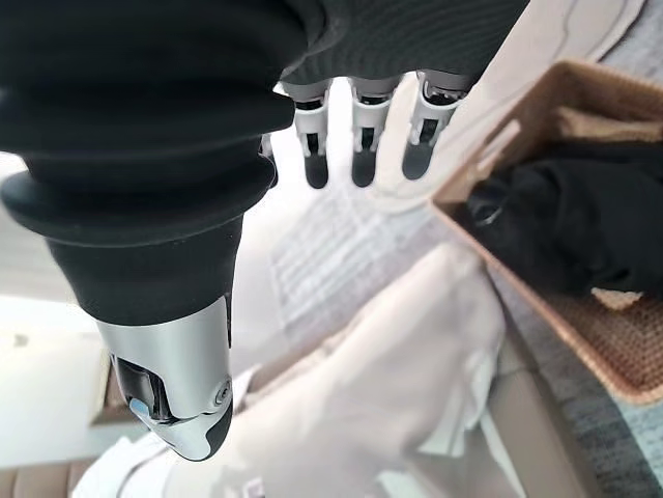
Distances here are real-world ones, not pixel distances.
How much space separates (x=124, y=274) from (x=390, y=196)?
0.959 m

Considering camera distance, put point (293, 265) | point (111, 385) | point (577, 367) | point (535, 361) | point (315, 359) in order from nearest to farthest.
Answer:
point (535, 361), point (577, 367), point (315, 359), point (293, 265), point (111, 385)

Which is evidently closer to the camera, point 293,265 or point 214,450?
point 214,450

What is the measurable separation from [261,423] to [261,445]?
1.54 inches

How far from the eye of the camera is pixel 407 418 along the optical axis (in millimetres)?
373

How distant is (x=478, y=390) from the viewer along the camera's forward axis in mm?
406

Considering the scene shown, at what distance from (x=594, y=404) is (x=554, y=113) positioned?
46.0 cm

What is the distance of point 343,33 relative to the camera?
8.3 centimetres

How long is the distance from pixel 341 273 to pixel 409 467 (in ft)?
2.398

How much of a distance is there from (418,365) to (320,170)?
0.333 m

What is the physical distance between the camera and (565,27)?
66.9 centimetres

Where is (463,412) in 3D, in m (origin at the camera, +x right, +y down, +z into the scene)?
(0.174, 0.176, 0.389)

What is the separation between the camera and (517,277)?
0.457 meters

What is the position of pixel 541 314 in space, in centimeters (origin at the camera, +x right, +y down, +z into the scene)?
(26.7, 5.9, 38.9)

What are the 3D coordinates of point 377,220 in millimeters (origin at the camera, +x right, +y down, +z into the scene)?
(181, -134, 976)

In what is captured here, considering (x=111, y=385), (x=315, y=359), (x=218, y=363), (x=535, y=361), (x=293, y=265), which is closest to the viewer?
(x=218, y=363)

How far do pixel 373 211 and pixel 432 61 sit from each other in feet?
2.992

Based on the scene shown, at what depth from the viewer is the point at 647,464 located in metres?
0.444

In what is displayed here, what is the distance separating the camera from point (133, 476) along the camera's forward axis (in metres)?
0.886

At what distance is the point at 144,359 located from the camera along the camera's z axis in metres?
0.061

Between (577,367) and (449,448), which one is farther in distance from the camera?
(577,367)

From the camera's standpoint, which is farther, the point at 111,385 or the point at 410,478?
the point at 111,385

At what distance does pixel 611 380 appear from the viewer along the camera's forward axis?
331 mm
